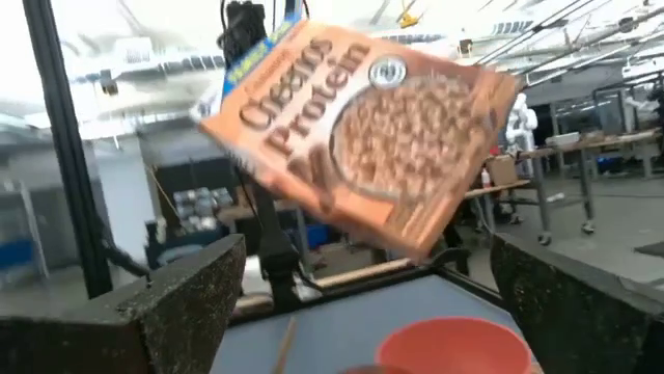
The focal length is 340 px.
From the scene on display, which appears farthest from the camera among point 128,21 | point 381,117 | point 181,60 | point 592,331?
point 181,60

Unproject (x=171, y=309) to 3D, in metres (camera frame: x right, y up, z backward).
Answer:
(-0.033, -0.024, -0.067)

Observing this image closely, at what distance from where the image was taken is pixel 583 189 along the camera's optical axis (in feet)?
11.71

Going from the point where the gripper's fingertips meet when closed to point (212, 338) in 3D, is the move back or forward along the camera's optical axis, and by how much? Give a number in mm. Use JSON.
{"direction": "back", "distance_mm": 25}

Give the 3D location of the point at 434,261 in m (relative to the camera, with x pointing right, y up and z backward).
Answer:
(0.240, -0.173, -0.797)

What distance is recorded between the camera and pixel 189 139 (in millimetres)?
4642

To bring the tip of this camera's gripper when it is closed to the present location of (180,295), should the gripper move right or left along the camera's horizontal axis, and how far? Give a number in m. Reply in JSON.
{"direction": "left", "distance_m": 0.043}

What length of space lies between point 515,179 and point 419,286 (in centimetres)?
307.1

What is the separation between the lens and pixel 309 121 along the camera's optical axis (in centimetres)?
38.4

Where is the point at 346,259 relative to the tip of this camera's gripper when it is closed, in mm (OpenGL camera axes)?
(142, -864, -4086)

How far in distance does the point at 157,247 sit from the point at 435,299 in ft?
7.87

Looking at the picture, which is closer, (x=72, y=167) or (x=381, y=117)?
(x=381, y=117)

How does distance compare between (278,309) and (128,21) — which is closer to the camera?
(278,309)

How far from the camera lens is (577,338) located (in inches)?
2.83

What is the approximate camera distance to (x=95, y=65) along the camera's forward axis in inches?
137.58

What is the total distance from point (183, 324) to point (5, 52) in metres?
4.51

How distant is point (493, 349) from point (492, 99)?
0.27 m

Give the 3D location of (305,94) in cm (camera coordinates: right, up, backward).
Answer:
(-3.4, 11.4, -40.1)

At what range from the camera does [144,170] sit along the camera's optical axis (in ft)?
14.93

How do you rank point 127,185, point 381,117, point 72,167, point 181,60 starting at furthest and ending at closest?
point 127,185 → point 181,60 → point 72,167 → point 381,117

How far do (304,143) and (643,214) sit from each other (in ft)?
16.07

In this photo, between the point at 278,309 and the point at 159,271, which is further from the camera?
the point at 278,309

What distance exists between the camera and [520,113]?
332.0cm

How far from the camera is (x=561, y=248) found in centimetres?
321.1

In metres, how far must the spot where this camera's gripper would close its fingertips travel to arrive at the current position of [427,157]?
0.24

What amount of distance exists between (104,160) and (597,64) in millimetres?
7113

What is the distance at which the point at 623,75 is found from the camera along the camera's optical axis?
4.72 meters
